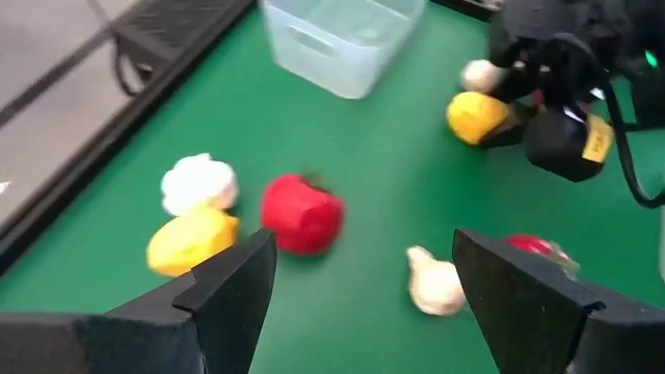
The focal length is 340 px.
Question: Which arrow key, right or left, moves a cursor on this image from the red fruit at (301,209) toward the white garlic bulb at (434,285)?
Answer: Right.

Question: If a laser pointer held at the white garlic bulb put its dot on the red fruit at (301,209), in which direction across the image was it shining, left or right?
Answer: Left.

Question: If y increases upward from the bottom of the image, is the y of the white garlic bulb minus the y of the red fruit at (301,209) negative or positive?
Answer: Negative.

